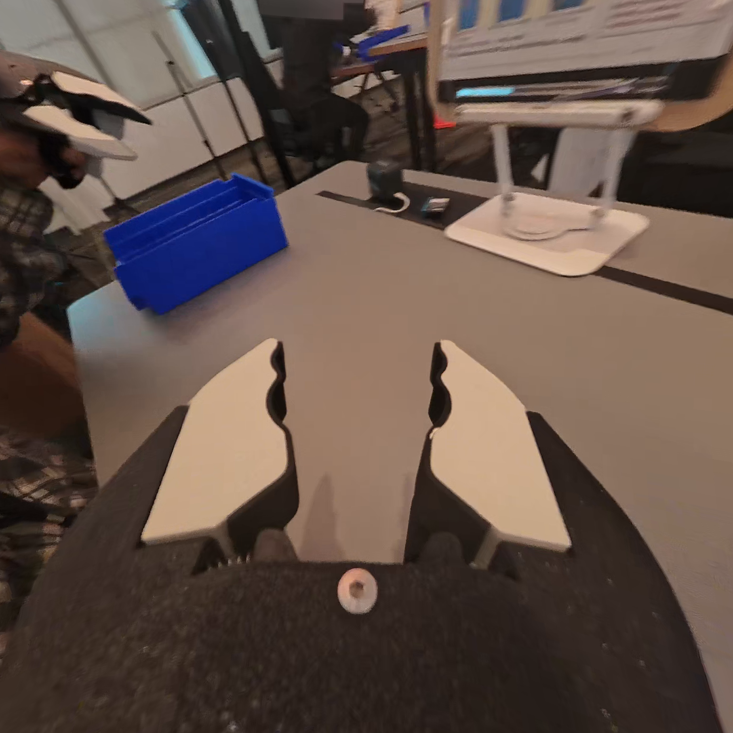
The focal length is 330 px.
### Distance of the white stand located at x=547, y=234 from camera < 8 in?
no

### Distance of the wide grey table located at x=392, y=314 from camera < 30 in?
yes

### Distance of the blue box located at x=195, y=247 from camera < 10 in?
no

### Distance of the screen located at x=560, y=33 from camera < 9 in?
no

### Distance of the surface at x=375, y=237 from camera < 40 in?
yes

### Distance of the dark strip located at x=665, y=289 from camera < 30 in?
yes

